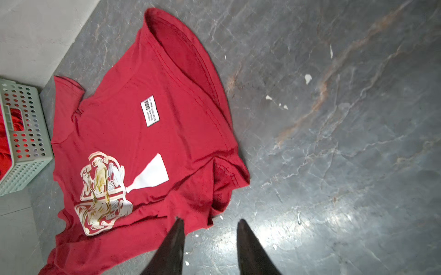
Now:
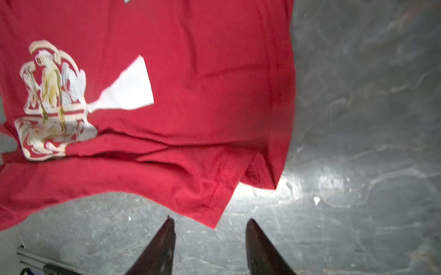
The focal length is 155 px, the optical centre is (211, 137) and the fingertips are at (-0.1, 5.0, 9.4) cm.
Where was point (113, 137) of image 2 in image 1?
[144, 208]
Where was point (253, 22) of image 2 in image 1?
[214, 131]
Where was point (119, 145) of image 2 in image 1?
[148, 212]
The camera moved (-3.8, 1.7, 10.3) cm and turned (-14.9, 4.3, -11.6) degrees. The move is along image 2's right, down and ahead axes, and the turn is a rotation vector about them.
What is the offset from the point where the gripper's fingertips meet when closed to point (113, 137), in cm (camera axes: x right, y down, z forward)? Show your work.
Match in image 1: (144, 208)
Lens distortion: small, but non-square pixels can throw off triangulation
Depth by eye ≈ 20.3 cm
Right of the camera = (x - centre x) × depth / focal length = (113 - 211) × 20.3 / 155 = -12.8 cm
Down from the camera = (y - centre y) × depth / focal length = (137 - 137) × 20.3 / 155 = 0.0 cm
Offset = (right, down, depth) - fingertips = (-12.8, 0.0, 20.3) - (-0.1, 5.0, 9.4) = (-12.7, -5.0, 10.9) cm
Would the fingertips close on that exact spot? no
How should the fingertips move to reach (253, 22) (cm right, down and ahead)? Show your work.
Match in image 1: (214, 131)
Lens distortion: small
With the camera's turn undone = (214, 131) rotated by (14.9, -4.3, 11.6) degrees = (208, 89)
Disparity in y = 89 - 22 = 67 px
Pixels from centre = 89 - 137 = -48 px
Depth = (focal length × move down - pixels from centre × move ahead) / disparity = (155 × 1.7 - (-48) × 10.3) / 67 = (263.5 - (-494.4)) / 67 = 757.9 / 67 = 11.3 cm
Right of the camera ≈ 3.0 cm
Down from the camera ≈ -7.9 cm
Offset = (right, down, depth) - fingertips = (3.0, -7.9, 11.3) - (-0.1, 5.0, 9.4) = (3.1, -12.9, 1.9) cm
Would the fingertips close on that exact spot? no
